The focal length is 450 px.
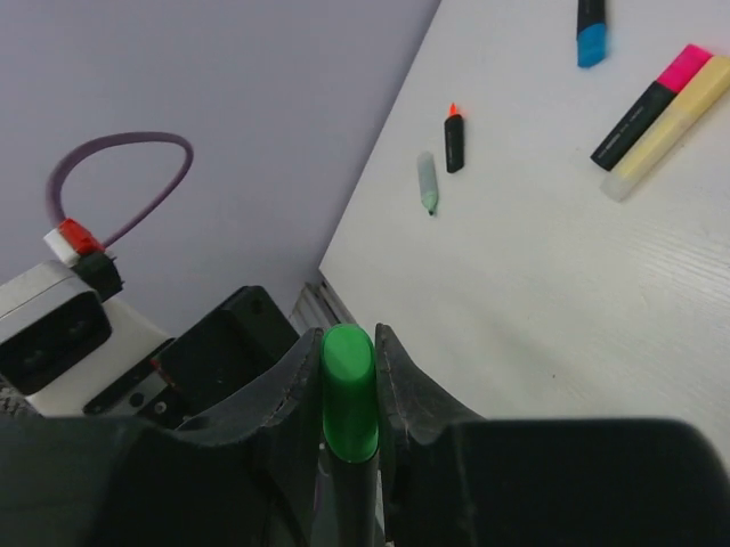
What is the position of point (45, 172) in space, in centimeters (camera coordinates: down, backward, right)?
(-14.3, -61.0, -44.1)

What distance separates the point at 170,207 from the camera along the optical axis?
2.284 feet

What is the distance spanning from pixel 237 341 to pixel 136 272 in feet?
1.91

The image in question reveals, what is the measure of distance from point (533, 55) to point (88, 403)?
0.52 m

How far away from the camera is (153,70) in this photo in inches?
23.98

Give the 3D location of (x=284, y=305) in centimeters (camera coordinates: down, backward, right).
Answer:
(5.5, -84.8, -15.5)

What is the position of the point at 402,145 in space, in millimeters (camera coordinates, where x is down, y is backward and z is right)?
(-199, -681, 53)

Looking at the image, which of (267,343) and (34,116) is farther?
(34,116)

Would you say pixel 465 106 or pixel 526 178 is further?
pixel 465 106

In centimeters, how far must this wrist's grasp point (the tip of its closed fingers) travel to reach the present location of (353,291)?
54.3

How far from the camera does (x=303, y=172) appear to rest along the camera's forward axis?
753mm

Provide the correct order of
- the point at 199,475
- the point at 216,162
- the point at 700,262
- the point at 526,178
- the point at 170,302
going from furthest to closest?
the point at 170,302
the point at 216,162
the point at 526,178
the point at 700,262
the point at 199,475

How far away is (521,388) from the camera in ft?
1.30

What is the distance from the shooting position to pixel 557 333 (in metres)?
0.38

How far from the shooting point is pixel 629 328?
1.093 ft

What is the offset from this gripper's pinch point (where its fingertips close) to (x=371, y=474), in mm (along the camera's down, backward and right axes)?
(43, 8, 6)

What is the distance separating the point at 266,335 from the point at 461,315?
30.3 centimetres

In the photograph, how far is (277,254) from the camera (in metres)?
0.80

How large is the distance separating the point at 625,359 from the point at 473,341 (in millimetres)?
154

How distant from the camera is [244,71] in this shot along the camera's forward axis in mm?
652

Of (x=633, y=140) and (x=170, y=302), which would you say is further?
(x=170, y=302)

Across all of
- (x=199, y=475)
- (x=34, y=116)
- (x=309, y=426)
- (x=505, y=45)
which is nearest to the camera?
(x=199, y=475)

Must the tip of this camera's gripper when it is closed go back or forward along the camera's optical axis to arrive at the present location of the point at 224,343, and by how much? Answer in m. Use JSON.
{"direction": "forward", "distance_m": 0.073}

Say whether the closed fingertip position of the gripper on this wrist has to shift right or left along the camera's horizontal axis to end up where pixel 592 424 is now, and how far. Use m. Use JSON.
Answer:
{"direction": "right", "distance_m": 0.022}

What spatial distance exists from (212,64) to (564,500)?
0.72 meters

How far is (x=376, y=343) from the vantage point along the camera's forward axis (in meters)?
0.12

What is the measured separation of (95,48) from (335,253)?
44.0cm
